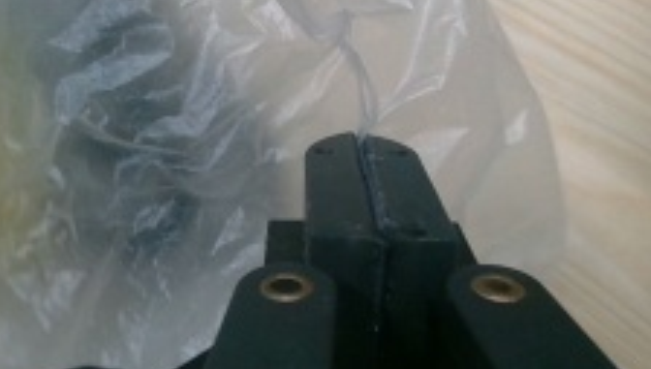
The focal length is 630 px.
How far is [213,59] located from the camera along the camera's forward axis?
0.680 ft

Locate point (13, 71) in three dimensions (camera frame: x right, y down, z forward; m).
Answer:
(-0.103, -0.037, 0.203)

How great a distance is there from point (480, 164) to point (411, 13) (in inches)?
2.34

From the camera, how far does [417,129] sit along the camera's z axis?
0.671ft

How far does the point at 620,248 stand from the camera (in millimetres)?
195

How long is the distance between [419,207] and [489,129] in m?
0.13

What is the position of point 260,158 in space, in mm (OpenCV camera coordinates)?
(-20, -8, 197)

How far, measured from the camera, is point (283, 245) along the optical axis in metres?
0.09

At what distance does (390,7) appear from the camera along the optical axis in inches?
8.65

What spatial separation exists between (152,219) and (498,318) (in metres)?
0.14

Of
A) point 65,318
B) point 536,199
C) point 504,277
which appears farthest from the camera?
point 536,199

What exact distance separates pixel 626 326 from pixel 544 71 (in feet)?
0.28

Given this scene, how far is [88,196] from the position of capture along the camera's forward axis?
18.9cm

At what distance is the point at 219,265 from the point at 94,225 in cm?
3.9

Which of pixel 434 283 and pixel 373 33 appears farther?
pixel 373 33

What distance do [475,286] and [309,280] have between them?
1.9cm

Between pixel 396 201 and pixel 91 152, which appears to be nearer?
pixel 396 201

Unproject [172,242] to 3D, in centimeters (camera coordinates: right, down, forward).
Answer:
(-4.5, 1.7, 18.8)

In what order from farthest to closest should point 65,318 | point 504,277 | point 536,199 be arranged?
point 536,199 → point 65,318 → point 504,277

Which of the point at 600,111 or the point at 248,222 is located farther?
the point at 600,111

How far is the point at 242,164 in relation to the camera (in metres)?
0.20

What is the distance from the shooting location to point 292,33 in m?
0.21

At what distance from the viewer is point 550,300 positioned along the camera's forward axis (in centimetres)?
7.1
